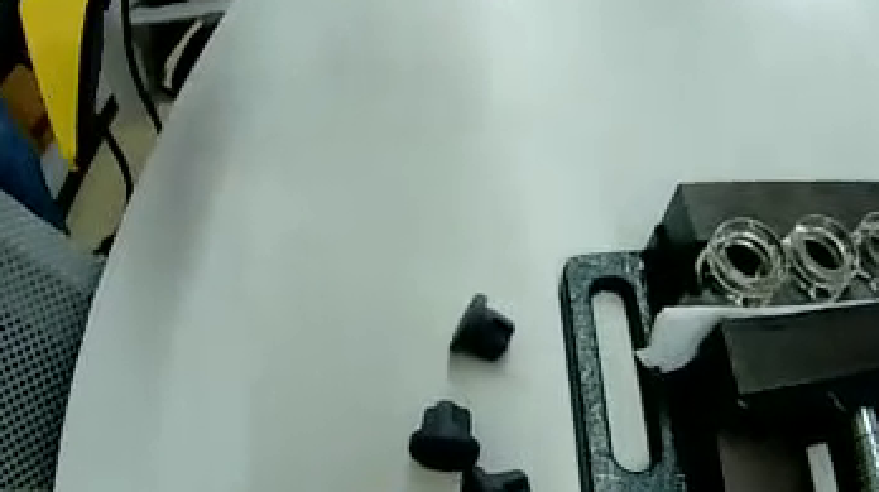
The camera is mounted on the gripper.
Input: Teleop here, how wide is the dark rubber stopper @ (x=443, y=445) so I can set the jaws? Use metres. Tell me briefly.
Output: 0.016 meters
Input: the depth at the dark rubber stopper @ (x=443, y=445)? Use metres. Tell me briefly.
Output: Roughly 0.130 meters from the viewpoint.
